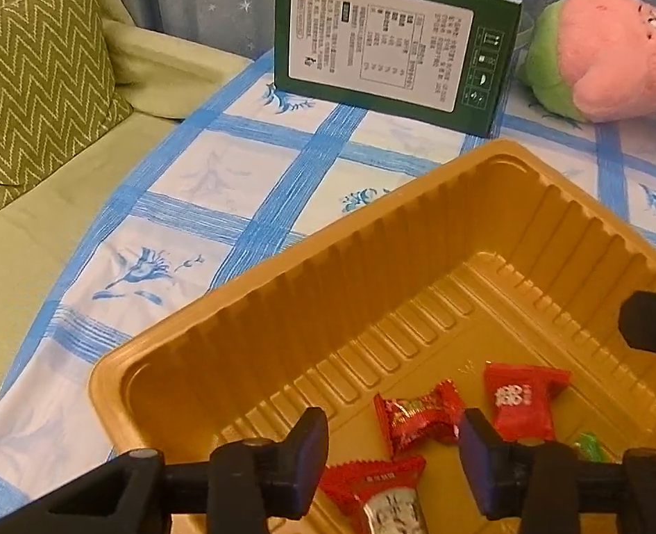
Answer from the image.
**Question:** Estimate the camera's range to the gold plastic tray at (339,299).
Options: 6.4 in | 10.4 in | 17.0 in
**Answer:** 10.4 in

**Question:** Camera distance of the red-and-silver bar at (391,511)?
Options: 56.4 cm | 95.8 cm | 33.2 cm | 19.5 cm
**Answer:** 19.5 cm

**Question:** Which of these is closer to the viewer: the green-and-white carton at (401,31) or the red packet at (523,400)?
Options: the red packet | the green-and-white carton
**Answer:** the red packet

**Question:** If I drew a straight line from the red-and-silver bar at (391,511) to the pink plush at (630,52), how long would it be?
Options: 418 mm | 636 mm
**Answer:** 418 mm

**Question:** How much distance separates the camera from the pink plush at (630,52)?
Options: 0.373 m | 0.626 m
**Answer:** 0.373 m

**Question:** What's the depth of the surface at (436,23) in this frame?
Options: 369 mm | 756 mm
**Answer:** 369 mm

